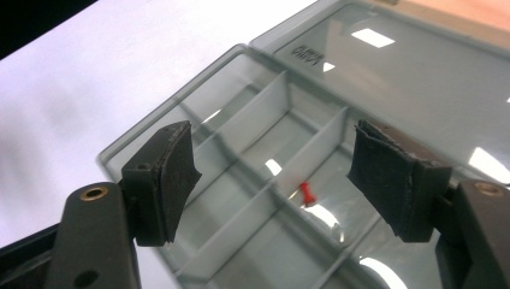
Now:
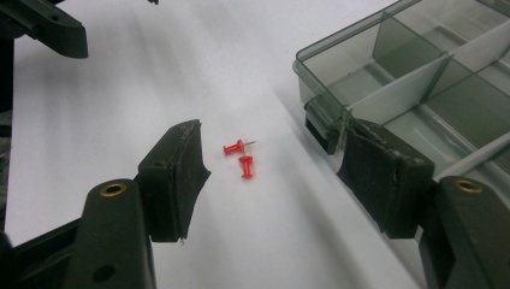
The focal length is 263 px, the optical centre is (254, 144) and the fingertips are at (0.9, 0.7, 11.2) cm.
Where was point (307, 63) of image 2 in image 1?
[111, 162]
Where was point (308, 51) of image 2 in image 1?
[111, 149]
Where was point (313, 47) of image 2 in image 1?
[113, 147]
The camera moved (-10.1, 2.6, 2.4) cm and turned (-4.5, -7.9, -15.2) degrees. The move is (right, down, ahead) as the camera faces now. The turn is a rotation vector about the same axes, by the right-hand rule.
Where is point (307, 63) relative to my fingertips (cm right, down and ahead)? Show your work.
Same point in image 1: (111, 162)
Lens distortion: small
Corrected for the turn = (111, 162) rotated by (4.5, 7.9, 15.2) degrees = (157, 110)
Disparity in x = 157 − 307 = -150 px
Pixels from centre = 157 − 254 = -97 px
Depth = (focal length × move right − pixels from centre × move ahead) / disparity = (263 × (-10.1) − (-97) × 2.4) / (-150) = (-2656.3 − (-232.8)) / (-150) = -2423.5 / (-150) = 16.2 cm
Right of the camera = (x − centre x) × depth / focal length = (307 − 254) × 16.2 / 263 = 3.3 cm
Down from the camera = (y − centre y) × depth / focal length = (63 − 144) × 16.2 / 263 = -5.0 cm
From the fingertips = (right, down, depth) − fingertips = (3.3, -5.0, 16.2) − (0.9, 0.7, 11.2) = (2.4, -5.7, 5.0) cm
Would the fingertips close on that exact spot? no
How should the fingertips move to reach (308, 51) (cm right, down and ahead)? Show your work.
Same point in image 1: (111, 149)
Lens distortion: small
Corrected for the turn = (111, 149) rotated by (4.5, 7.9, 15.2) degrees = (160, 98)
Disparity in x = 160 − 308 = -148 px
Pixels from centre = 160 − 254 = -94 px
Depth = (focal length × move right − pixels from centre × move ahead) / disparity = (263 × (-10.1) − (-94) × 2.4) / (-148) = (-2656.3 − (-225.6)) / (-148) = -2430.7 / (-148) = 16.4 cm
Right of the camera = (x − centre x) × depth / focal length = (308 − 254) × 16.4 / 263 = 3.4 cm
Down from the camera = (y − centre y) × depth / focal length = (51 − 144) × 16.4 / 263 = -5.8 cm
From the fingertips = (right, down, depth) − fingertips = (3.4, -5.8, 16.4) − (0.9, 0.7, 11.2) = (2.5, -6.5, 5.2) cm
Would the fingertips close on that exact spot? no
